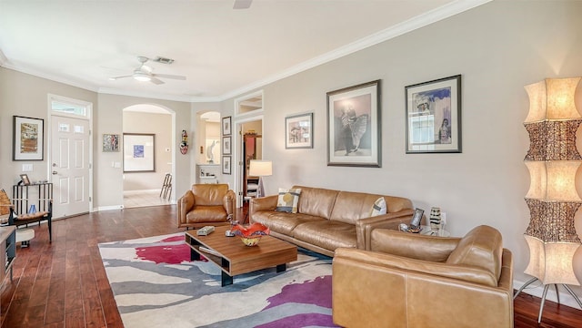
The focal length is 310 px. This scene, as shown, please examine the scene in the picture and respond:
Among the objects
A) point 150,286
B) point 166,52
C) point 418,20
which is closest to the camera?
point 150,286

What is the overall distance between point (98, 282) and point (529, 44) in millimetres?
4768

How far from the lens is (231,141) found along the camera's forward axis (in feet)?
25.6

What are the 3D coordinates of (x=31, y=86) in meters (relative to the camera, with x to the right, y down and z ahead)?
(-4.85, -1.45, 5.77)

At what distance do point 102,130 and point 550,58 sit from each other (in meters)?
8.25

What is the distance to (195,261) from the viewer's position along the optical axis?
3.73 meters

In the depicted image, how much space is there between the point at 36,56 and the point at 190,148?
4.00m

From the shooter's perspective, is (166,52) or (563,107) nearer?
(563,107)

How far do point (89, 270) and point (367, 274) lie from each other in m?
3.24

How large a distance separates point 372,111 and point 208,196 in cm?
312

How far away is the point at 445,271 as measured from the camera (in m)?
1.72

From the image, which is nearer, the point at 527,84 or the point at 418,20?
the point at 527,84

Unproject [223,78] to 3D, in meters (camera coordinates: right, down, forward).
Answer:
(-1.39, -1.75, 6.35)

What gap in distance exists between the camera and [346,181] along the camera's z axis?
15.3 feet

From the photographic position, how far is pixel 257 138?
9.56 metres

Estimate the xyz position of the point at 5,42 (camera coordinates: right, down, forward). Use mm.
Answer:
(-4038, -1714, 4359)

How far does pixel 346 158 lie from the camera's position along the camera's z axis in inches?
182

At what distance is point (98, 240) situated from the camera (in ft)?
15.7

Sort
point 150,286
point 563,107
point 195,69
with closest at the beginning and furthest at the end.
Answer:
point 563,107, point 150,286, point 195,69

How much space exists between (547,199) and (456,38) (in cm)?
188

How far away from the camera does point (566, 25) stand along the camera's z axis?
2.63 metres

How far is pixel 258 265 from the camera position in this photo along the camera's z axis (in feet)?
9.80

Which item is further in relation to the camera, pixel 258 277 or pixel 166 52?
pixel 166 52
